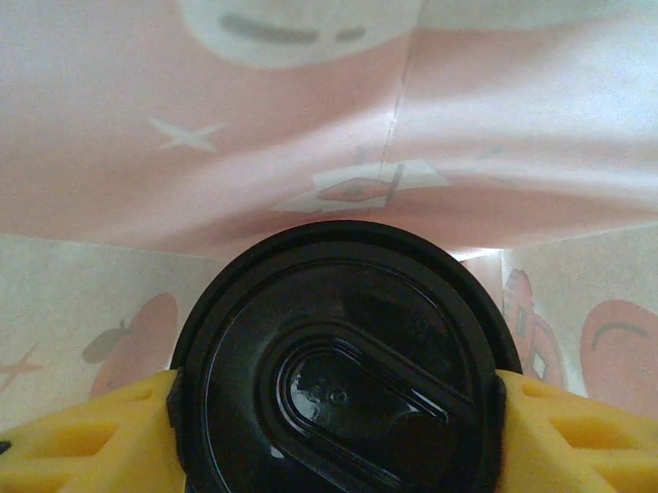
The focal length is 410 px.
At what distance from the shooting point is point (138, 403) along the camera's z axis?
0.251 feet

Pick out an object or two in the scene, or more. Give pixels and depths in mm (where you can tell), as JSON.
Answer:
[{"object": "paper bag", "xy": [309, 123]}, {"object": "takeout coffee", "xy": [339, 350], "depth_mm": 90}]

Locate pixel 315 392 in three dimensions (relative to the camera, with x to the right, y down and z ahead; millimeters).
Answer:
(-3, 32, 89)

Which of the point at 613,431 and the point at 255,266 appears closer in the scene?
the point at 613,431

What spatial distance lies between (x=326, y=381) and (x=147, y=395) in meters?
0.037

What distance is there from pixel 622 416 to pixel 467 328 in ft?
0.101

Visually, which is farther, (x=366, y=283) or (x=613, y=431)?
(x=366, y=283)

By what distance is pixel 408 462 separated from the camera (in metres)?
0.084

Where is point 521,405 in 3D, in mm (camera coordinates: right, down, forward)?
(35, 29, 73)

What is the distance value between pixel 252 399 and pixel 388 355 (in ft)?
0.105

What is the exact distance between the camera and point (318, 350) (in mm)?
90

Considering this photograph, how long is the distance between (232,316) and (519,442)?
64 millimetres

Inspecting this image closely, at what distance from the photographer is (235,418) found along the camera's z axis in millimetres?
90

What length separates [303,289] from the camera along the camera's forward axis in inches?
3.75

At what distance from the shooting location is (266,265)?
0.095 metres

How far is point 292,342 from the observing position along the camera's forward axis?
89 millimetres

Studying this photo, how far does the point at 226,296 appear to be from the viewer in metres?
0.094
